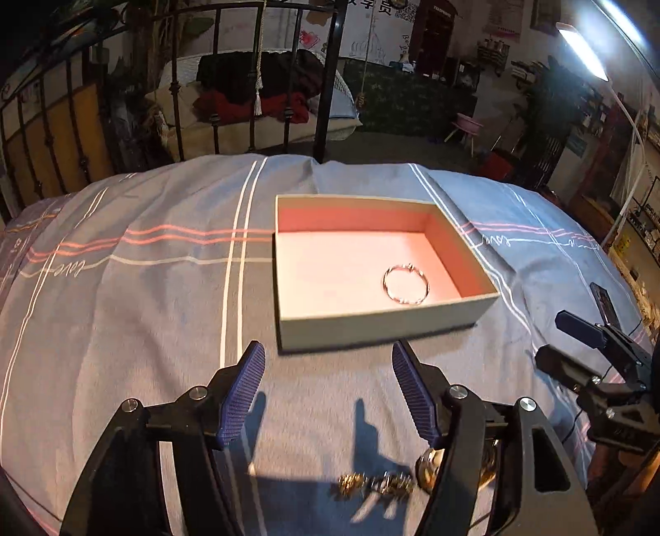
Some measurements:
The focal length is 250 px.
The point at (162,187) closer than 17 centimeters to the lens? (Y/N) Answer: N.
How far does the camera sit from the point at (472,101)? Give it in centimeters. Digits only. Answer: 218.9
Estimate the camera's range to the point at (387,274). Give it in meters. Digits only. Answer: 0.264
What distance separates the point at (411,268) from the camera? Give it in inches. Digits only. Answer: 10.7
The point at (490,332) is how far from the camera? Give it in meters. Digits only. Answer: 0.220
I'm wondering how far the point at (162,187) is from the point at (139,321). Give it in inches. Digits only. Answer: 9.3
